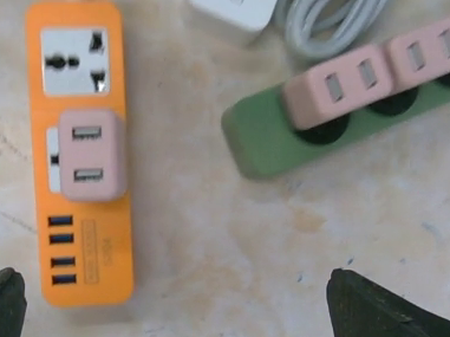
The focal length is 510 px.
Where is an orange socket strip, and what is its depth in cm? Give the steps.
Location: (72, 27)
Edges: (72, 0), (87, 305)
Apparent size = √((87 - 72)² + (305 - 0)²) = 305 px
True size ≈ 15.7 cm
Depth = focal length · true size / apparent size = 510 · 15.7 / 305 = 26.3 cm
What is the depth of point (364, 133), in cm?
29.3
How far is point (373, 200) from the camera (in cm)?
32.3
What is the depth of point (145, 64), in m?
0.30
